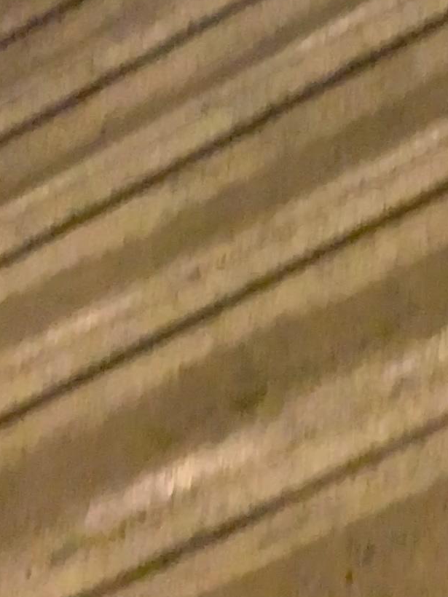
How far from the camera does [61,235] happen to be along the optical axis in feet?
6.82

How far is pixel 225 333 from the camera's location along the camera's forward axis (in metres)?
1.75

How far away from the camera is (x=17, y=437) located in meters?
1.88

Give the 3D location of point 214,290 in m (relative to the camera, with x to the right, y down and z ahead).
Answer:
(-0.01, -0.01, 1.76)

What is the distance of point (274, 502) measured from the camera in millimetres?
1546

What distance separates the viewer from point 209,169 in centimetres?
198

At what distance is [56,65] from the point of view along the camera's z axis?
240 cm

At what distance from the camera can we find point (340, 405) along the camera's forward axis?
144cm

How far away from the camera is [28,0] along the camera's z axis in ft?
8.75

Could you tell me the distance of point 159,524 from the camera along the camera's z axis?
1544 millimetres
